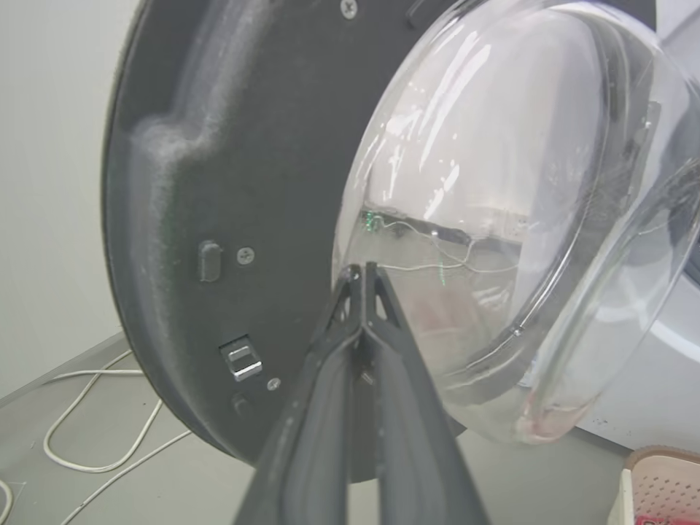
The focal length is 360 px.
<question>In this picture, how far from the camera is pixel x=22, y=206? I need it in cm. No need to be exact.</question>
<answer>Approximately 69 cm.</answer>
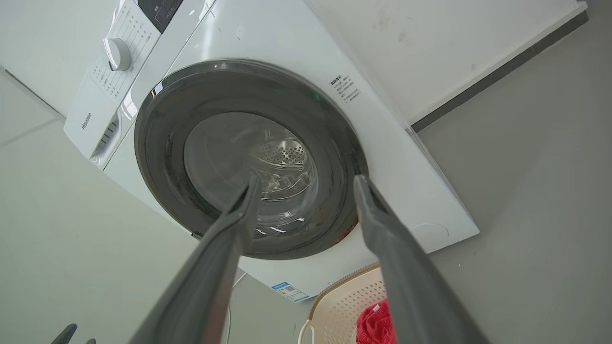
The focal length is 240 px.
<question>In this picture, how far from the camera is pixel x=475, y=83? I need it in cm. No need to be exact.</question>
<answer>Approximately 89 cm.</answer>
